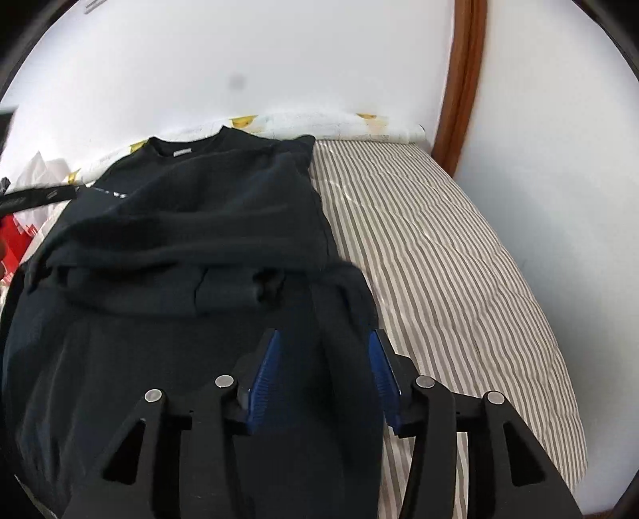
Does the camera see point x=242, y=371 at a greater distance than point x=227, y=463? Yes or no? Answer: yes
Estimate the distance that separates point x=242, y=371 and point x=409, y=98. Answer: That's roughly 55.9 centimetres.
Based on this photo, what's the distance between point x=320, y=377 and point x=331, y=189? Answer: ~23.7 centimetres
Could you tell me how far apart point x=284, y=402 and point x=227, y=463 really are? Answer: That's roughly 10.3 centimetres.
Is it point x=244, y=161 or point x=320, y=377 that's farther from the camera? Answer: Point x=244, y=161 is the more distant one.
Of point x=331, y=189 and point x=284, y=402, which is a longer way from the camera? Answer: Farther: point x=331, y=189
what depth is point x=409, y=98 at Answer: The camera is 40.1 centimetres from point x=409, y=98.
